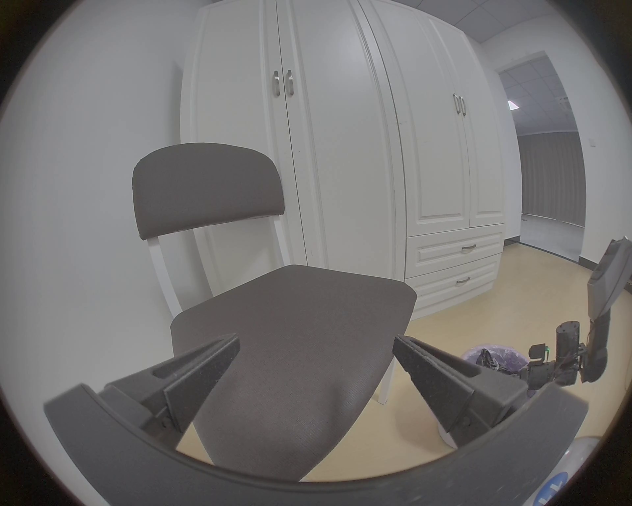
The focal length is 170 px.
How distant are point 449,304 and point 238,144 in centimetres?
123.3

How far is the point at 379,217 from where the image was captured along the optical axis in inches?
23.51

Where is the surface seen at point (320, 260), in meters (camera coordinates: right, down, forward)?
(0.016, 0.023, 0.618)

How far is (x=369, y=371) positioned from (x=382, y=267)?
54.7 centimetres

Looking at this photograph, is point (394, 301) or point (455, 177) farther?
point (455, 177)

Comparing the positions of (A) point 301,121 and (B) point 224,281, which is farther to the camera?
(B) point 224,281

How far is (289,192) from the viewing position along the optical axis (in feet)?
1.779

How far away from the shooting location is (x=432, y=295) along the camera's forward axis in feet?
2.399

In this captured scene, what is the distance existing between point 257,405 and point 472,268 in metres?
1.087

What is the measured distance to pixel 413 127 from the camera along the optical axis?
20.09 inches

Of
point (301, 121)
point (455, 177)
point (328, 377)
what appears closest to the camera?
point (328, 377)

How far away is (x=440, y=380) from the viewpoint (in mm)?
50

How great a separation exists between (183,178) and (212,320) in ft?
0.990

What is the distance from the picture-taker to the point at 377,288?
313mm

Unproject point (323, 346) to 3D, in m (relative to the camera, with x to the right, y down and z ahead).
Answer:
(0.010, 0.115, 0.197)

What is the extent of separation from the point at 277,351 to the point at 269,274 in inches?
10.71

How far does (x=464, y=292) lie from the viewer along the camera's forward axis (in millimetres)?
774

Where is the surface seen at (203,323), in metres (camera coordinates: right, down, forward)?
(-0.201, 0.125, 0.259)

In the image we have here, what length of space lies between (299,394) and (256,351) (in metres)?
0.085

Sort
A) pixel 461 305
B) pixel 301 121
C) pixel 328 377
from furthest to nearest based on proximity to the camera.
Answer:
1. pixel 461 305
2. pixel 301 121
3. pixel 328 377

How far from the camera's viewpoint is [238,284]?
0.611m

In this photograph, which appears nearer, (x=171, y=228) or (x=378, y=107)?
(x=171, y=228)

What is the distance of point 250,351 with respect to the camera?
195 millimetres
